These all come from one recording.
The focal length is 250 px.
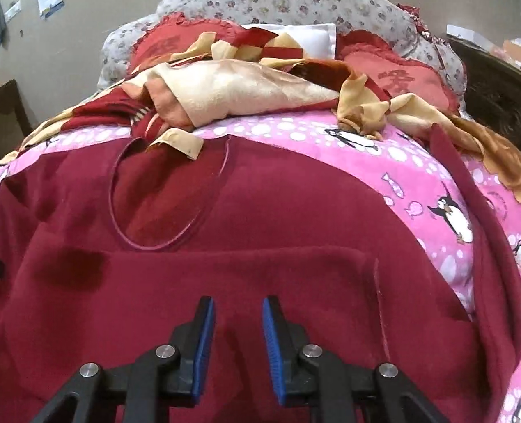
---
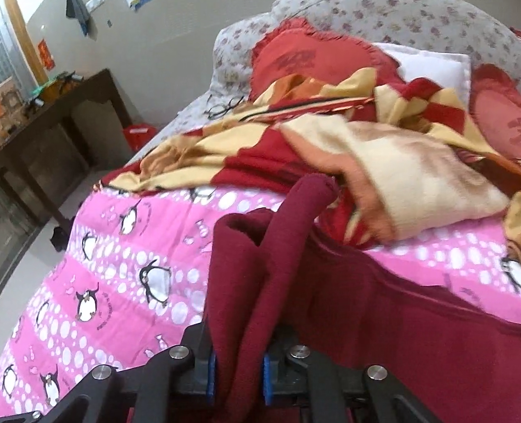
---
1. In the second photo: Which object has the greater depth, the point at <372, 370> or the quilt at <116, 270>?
quilt at <116, 270>
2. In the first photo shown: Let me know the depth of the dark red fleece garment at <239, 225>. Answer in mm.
151
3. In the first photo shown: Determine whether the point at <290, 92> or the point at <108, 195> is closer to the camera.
point at <108, 195>
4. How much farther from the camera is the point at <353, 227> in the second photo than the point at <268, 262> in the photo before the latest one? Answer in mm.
75
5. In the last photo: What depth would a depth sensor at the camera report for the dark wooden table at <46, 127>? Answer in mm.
984
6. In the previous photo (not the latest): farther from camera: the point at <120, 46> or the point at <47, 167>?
point at <120, 46>
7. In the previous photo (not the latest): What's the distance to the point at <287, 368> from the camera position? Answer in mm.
68
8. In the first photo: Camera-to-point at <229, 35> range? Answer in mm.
478
